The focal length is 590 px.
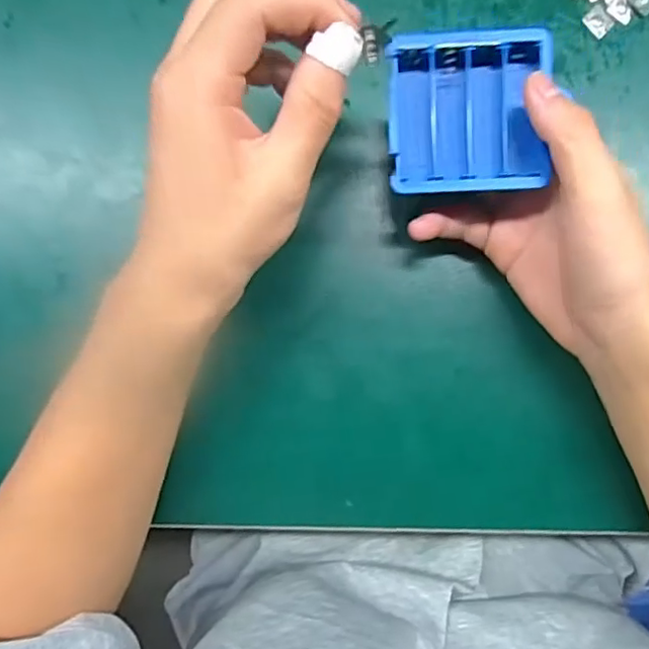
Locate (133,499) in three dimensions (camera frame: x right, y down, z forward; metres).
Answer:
(-0.091, 0.088, 0.294)

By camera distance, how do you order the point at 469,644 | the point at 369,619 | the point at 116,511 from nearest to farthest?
the point at 116,511
the point at 369,619
the point at 469,644

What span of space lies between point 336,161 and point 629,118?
6.43 inches

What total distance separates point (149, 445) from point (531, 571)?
316 mm

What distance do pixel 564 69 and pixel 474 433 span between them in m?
0.206

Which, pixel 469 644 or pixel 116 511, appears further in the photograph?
pixel 469 644

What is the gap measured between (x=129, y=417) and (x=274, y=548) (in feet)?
0.678

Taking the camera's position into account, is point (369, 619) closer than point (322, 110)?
No

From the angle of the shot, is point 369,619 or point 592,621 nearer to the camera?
point 369,619

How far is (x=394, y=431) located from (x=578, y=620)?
0.664 ft

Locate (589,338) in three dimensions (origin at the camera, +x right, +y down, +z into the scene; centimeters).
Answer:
(12.5, 0.7, 25.9)

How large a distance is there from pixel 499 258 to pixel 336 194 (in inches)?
3.81

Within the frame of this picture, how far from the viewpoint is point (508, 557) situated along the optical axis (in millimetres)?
425

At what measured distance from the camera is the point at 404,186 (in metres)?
0.269

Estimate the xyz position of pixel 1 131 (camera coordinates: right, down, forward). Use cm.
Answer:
(-16.4, -9.8, 34.3)

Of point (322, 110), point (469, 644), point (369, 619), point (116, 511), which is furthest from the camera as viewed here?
point (469, 644)

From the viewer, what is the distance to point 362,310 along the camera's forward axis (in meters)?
0.329

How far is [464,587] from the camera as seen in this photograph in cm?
38.5

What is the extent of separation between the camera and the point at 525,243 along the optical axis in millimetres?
287

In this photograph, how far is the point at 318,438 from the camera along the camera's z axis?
1.081 feet

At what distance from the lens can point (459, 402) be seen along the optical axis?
320 millimetres

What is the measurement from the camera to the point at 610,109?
319 mm

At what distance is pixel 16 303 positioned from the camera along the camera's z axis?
0.347 m
